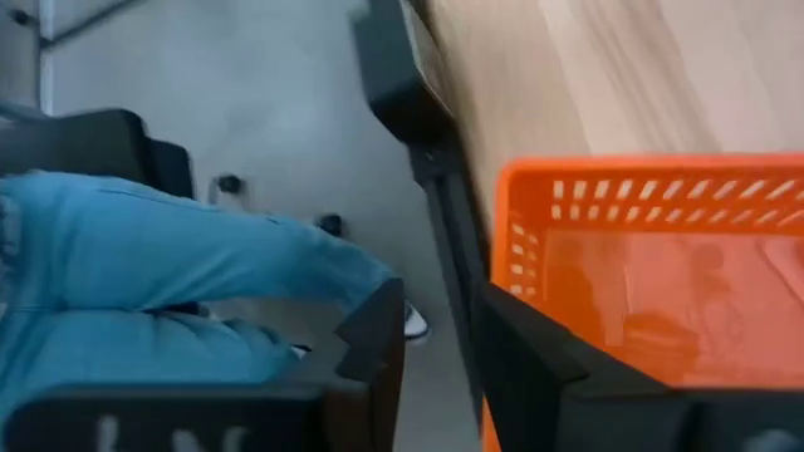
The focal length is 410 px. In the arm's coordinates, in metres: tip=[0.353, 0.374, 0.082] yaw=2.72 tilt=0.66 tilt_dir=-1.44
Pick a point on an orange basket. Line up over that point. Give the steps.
Orange basket: at (648, 245)
Going straight down, the gripper lands at: (494, 299)
Gap right in the picture ≈ 0.065 m
Gap up in the picture ≈ 0.023 m
Picture right, in the arm's axes = (cos(yaw), sin(yaw)) = (cos(2.72), sin(2.72)) = (-0.912, 0.409)
Picture up, in the arm's axes = (-sin(yaw), cos(yaw)) = (-0.409, -0.912)
Move = gap right * picture right + gap up * picture up = 0.065 * (-0.912, 0.409) + 0.023 * (-0.409, -0.912) = (-0.069, 0.006) m
Target = tip + move = (0.353, 0.374) + (-0.069, 0.006) = (0.284, 0.380) m
Distance to move = sqrt((-0.069)^2 + 0.006^2) = 0.069 m
Already lined up (within 0.02 m)? 0.069 >= 0.02, so no
